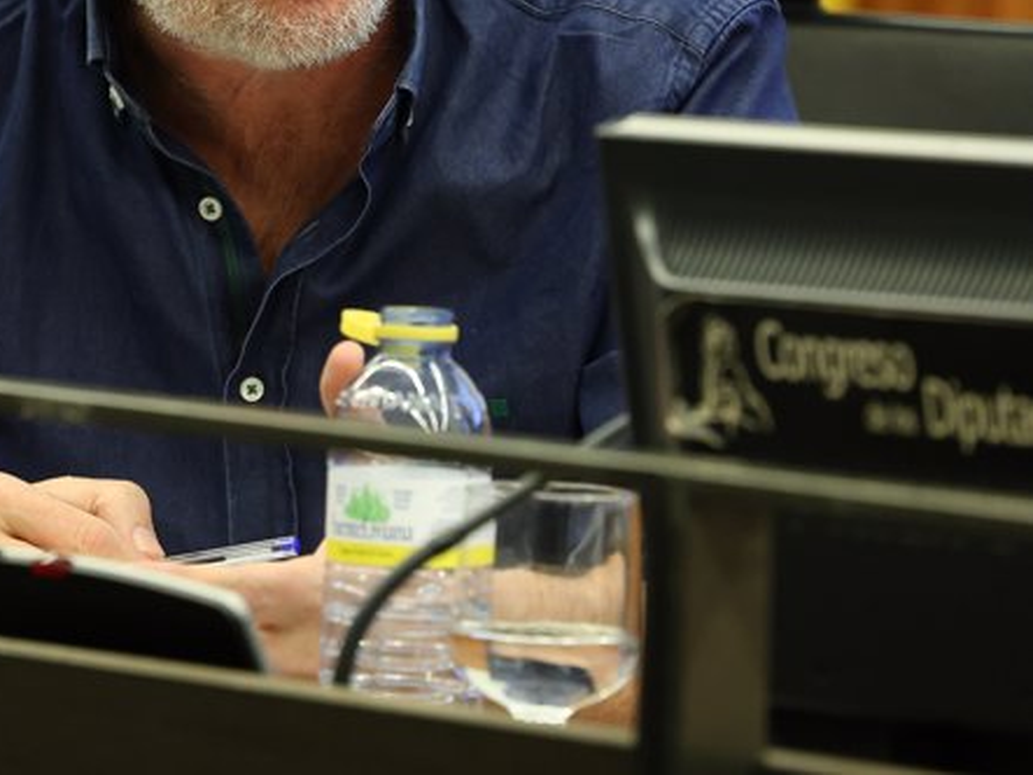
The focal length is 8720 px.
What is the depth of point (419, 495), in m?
2.810
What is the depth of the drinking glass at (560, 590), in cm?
275.6
